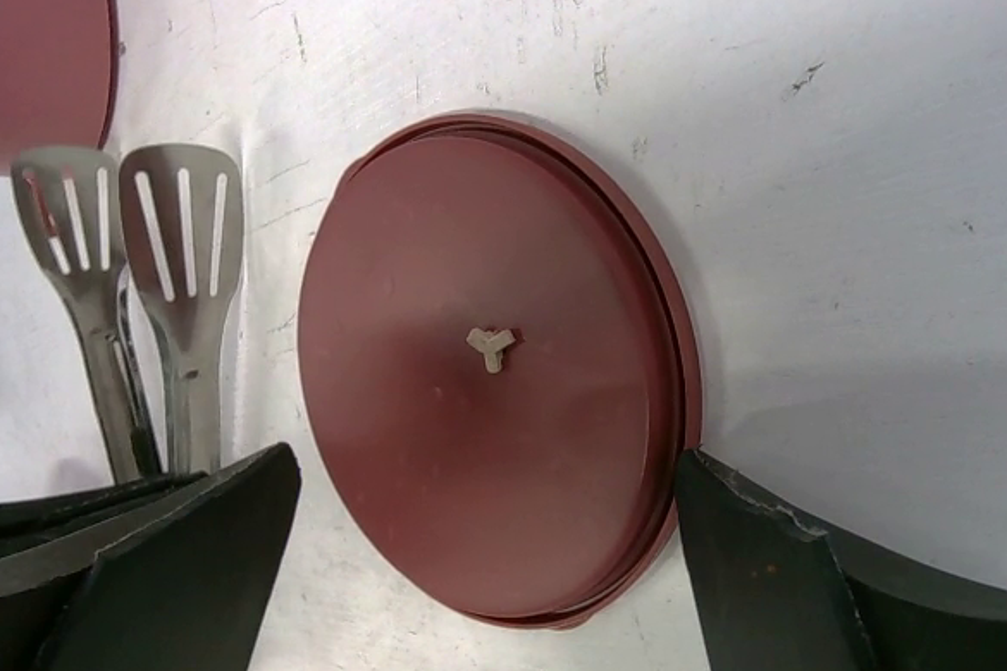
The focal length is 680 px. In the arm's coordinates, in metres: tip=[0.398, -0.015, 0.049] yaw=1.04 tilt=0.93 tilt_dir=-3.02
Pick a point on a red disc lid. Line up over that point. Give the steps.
Red disc lid: at (500, 374)
Spot straight below the gripper: (546, 442)
Gap right in the picture ≈ -0.014 m
Gap up in the picture ≈ 0.015 m
Picture right, in the arm's axes = (cos(yaw), sin(yaw)) = (cos(1.04), sin(1.04)) = (0.506, 0.862)
Picture up, in the arm's axes = (-sin(yaw), cos(yaw)) = (-0.862, 0.506)
Move = gap right × picture right + gap up × picture up = -0.014 × (0.506, 0.862) + 0.015 × (-0.862, 0.506) = (-0.020, -0.004) m
New position = tip + move = (0.398, -0.015) + (-0.020, -0.004) = (0.378, -0.019) m
Distance to move = √((-0.020)² + (-0.004)²) = 0.02040 m
Already lined up (within 0.02 m)? 0.02040 ≥ 0.02, so no
